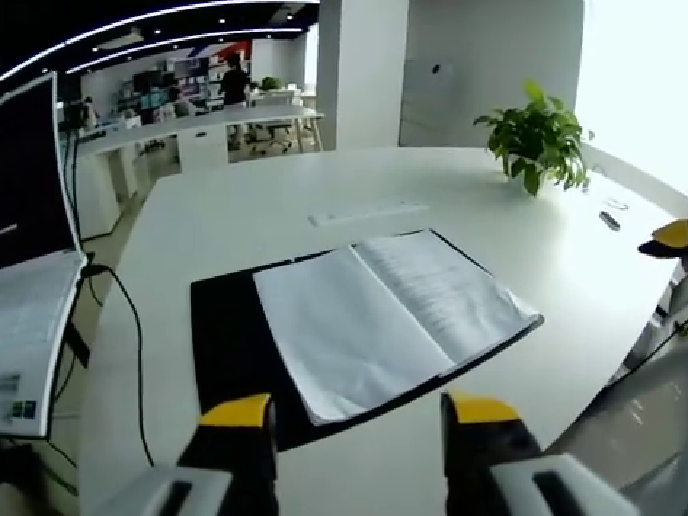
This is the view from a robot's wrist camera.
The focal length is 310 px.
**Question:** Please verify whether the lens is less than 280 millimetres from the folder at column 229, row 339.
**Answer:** no

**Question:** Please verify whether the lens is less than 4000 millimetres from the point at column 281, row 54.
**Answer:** no

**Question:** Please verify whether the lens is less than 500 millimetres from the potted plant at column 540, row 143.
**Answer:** no

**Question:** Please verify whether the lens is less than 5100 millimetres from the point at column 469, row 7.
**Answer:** yes

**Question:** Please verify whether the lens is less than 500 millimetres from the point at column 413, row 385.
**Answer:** yes

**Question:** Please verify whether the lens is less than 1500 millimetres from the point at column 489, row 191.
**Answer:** yes

